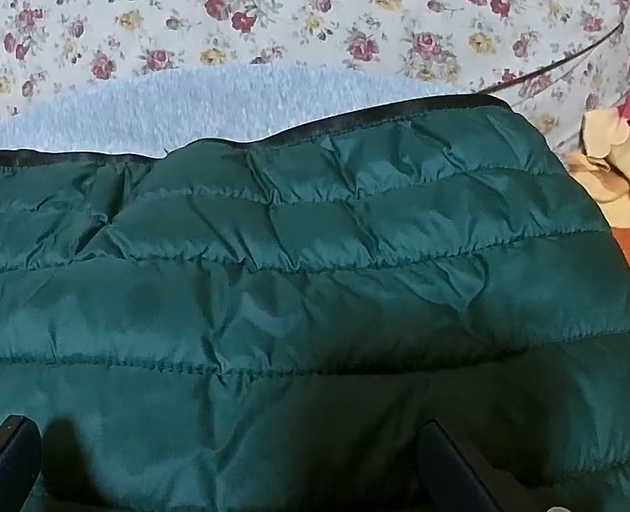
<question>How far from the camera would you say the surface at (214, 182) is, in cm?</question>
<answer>Around 18.9 centimeters.</answer>
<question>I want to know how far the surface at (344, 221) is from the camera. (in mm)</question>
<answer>About 176 millimeters.</answer>
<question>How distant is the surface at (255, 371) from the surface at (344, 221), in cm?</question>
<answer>Close to 7.3 centimeters.</answer>
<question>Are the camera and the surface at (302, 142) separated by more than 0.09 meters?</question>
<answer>Yes.</answer>
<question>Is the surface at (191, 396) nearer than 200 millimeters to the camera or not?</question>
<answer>Yes.</answer>
